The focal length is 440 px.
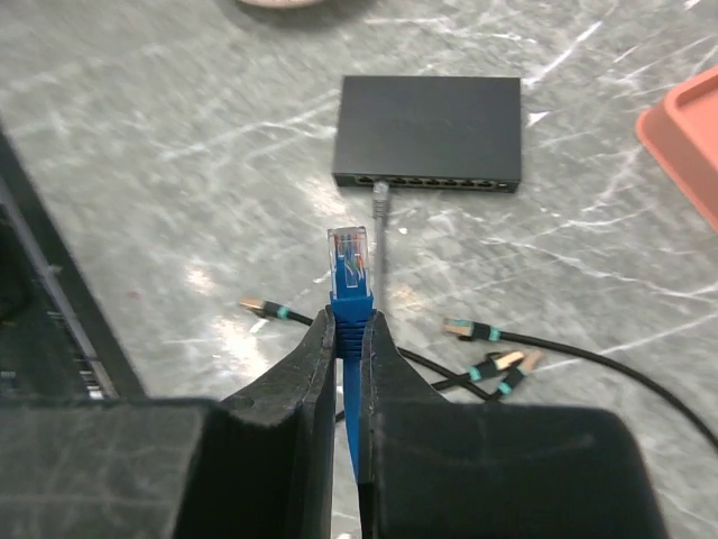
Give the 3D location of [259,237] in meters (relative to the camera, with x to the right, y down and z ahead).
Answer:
(-0.096, -0.026, 0.394)

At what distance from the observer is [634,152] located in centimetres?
38.2

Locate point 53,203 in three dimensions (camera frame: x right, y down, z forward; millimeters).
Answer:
(-306, -62, 425)

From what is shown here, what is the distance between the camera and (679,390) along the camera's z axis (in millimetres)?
328

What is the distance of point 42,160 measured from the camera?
1.445ft

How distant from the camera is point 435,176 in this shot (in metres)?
0.367

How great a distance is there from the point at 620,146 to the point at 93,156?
49.8cm

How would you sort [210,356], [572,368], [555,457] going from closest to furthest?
[555,457] → [572,368] → [210,356]

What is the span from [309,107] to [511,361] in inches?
11.58

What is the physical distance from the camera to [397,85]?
0.393m

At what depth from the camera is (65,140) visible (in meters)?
0.444

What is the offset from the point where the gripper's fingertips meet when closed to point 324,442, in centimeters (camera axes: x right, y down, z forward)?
(-0.2, 1.4, -6.9)

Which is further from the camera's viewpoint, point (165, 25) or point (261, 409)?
point (165, 25)

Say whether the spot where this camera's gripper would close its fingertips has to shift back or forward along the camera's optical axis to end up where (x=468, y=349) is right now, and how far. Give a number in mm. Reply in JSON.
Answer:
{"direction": "forward", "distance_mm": 201}

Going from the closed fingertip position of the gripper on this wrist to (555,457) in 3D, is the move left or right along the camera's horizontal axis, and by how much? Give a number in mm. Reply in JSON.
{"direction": "right", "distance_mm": 19}

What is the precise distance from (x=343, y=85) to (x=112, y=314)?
29.1 cm

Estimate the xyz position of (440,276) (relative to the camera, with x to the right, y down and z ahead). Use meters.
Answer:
(0.061, 0.008, 0.368)

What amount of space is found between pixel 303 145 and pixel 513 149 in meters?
0.189

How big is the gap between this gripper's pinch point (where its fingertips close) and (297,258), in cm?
24.3

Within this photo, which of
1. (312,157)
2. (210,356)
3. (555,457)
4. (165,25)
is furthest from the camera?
(165,25)

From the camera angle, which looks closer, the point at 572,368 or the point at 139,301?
the point at 572,368

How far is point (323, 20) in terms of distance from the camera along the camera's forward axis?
45.2 cm

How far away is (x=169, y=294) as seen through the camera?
387 millimetres

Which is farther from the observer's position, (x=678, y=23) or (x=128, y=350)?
(x=678, y=23)

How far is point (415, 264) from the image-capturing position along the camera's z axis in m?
0.373

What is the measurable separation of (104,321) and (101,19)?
342mm

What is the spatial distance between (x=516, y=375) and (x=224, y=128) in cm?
34.5
